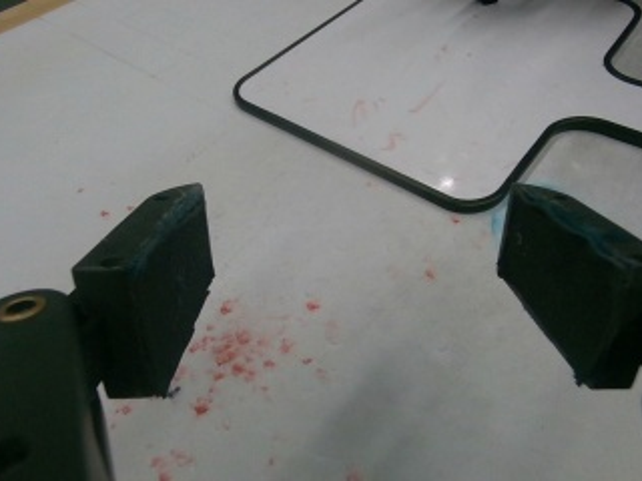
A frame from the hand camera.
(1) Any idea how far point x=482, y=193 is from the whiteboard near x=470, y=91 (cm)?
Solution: Around 7.2 cm.
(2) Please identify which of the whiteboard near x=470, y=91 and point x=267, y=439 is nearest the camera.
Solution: Point x=267, y=439 sits closer.
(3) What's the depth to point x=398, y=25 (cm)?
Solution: Point x=398, y=25 sits about 27.3 cm away.
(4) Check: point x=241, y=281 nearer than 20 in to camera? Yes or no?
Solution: Yes
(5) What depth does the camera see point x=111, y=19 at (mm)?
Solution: Around 327 mm.
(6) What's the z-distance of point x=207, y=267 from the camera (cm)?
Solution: Maybe 10.7 cm.
